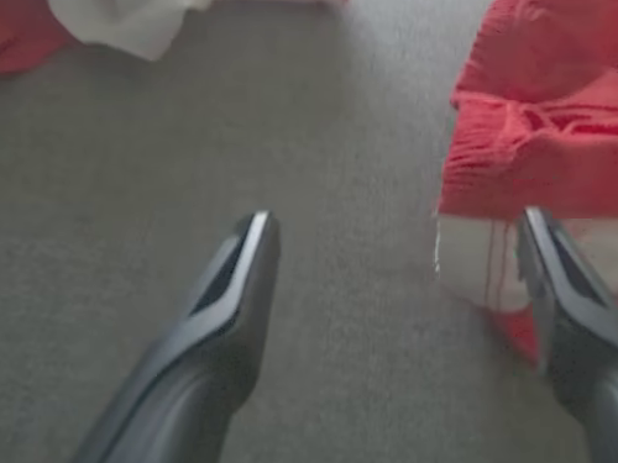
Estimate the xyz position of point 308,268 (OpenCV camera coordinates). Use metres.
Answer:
(0.000, 0.010, 0.172)

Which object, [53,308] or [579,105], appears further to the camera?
[579,105]

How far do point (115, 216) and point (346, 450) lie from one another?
86mm

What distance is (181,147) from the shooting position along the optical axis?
0.189 meters

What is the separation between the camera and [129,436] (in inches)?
2.79

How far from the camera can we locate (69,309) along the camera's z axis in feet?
0.515

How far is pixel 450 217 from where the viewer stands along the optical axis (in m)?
0.150

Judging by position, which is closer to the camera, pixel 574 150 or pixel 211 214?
pixel 574 150

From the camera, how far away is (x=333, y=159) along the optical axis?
0.642 ft

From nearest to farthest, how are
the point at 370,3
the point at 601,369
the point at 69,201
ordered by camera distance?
the point at 601,369, the point at 69,201, the point at 370,3

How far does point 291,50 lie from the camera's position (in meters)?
0.224

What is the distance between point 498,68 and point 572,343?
159mm

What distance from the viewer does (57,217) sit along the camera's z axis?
0.556ft

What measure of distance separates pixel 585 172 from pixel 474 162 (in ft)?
0.101

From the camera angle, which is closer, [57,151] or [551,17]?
[57,151]

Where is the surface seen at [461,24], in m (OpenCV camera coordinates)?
(0.068, -0.093, 0.259)

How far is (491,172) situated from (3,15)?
0.517ft

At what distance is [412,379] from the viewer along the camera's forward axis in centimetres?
16.0

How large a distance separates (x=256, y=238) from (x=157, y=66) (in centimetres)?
12.8

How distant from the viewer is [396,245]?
181 millimetres

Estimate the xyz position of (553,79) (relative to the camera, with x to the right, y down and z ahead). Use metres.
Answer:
(0.089, -0.055, 0.208)

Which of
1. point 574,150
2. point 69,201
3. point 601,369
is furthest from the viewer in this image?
point 69,201

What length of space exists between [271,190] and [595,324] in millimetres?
122
